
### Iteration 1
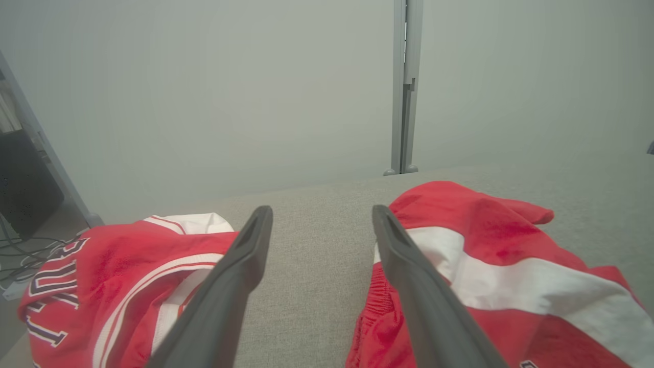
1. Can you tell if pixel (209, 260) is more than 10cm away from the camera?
Yep
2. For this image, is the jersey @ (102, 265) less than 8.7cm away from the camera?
Nope
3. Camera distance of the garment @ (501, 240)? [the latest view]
That's 18.7cm.
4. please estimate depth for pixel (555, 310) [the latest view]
14.8cm or so.

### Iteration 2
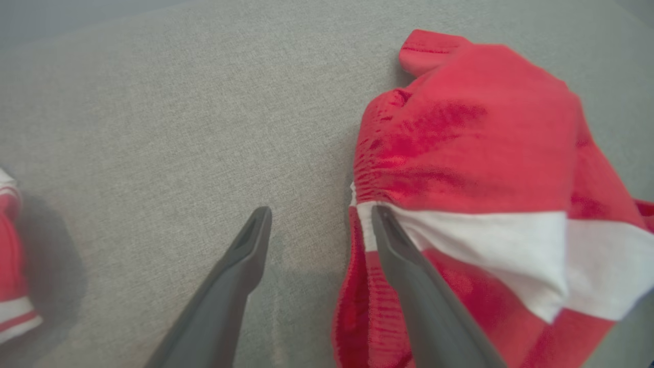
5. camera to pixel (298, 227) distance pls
It's about 14.9cm away.
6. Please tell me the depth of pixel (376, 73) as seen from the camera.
It's 21.2cm away.
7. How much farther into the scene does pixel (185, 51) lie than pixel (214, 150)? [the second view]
About 3.5cm.
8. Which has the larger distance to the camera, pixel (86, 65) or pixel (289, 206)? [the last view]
It would be pixel (86, 65).
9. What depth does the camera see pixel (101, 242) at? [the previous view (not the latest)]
21.9cm from the camera.
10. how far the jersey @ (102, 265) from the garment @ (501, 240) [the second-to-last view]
32.9cm
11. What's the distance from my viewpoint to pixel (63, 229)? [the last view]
I'd say 12.9cm.
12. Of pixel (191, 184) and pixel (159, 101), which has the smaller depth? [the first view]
Pixel (159, 101), by the look of it.
